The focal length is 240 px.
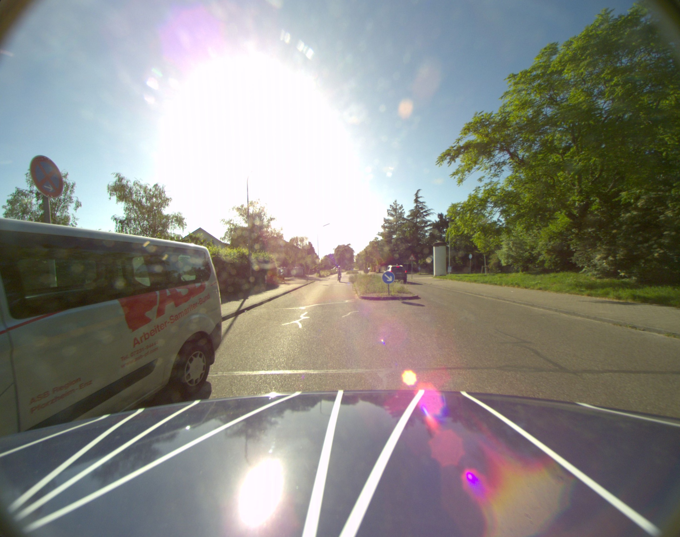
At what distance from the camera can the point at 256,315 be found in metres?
8.95

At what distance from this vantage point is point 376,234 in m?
63.2

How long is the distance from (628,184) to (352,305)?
12.3 m

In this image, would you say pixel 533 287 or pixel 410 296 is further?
pixel 533 287

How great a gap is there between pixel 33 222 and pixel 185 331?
48773 millimetres

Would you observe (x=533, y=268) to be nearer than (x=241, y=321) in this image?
No

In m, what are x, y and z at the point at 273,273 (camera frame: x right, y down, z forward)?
(-6.10, 0.23, 21.37)

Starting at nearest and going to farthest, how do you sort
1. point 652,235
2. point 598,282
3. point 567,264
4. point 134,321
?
point 134,321 → point 652,235 → point 598,282 → point 567,264

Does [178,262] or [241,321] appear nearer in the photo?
[178,262]

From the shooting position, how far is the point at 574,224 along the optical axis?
12293 millimetres

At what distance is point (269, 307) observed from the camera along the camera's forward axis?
10.6m

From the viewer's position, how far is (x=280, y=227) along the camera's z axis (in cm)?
4445

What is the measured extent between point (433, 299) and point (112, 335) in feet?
39.1

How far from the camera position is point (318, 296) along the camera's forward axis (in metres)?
13.9

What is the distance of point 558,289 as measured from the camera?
461 inches

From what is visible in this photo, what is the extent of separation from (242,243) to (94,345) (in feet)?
132

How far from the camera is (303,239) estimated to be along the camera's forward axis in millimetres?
42786

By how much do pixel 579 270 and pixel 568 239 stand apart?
6.86 ft

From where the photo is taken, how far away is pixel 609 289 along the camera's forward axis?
400 inches

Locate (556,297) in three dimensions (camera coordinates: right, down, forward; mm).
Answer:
(9835, 1185, 10913)

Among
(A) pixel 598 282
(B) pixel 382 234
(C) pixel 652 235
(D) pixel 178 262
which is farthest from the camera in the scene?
(B) pixel 382 234

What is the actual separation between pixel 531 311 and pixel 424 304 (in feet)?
12.3

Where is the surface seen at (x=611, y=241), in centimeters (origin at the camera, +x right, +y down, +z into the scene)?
(1291, -140, 1142)
